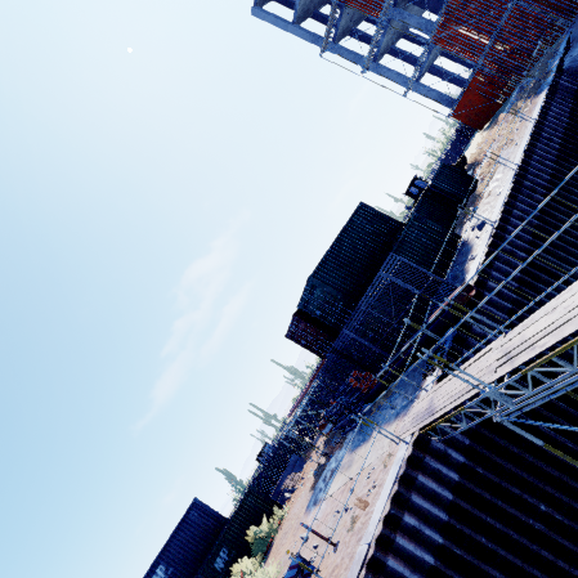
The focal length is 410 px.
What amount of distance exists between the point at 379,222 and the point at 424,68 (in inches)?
868

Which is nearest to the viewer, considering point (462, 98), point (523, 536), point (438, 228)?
point (523, 536)

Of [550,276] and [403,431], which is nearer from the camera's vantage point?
[403,431]

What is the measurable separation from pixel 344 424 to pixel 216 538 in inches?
477

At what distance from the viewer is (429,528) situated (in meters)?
8.72

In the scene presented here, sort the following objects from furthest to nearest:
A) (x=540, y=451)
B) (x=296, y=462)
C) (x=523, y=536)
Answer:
(x=296, y=462) > (x=540, y=451) > (x=523, y=536)

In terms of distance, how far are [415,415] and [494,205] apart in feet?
35.6

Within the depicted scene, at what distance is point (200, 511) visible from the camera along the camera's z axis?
77.3 feet

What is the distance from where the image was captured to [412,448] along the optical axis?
9.72m

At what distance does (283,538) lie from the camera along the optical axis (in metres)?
19.3

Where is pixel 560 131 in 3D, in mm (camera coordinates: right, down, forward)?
(11984, -6761, 20047)

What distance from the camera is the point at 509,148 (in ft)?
76.0

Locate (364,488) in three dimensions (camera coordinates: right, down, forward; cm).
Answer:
(210, 556, 1093)

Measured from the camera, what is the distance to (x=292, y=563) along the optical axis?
10.7 m

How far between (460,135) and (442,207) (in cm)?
2276

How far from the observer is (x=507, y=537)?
29.4ft

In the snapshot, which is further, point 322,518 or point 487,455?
point 322,518

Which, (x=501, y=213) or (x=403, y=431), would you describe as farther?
(x=501, y=213)

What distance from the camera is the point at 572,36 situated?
86.4 feet

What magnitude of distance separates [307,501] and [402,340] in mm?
9723

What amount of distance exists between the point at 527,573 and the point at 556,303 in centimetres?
608

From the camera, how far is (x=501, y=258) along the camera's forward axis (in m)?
14.4

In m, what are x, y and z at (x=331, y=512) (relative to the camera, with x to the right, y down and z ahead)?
(1.45, 7.69, 13.33)
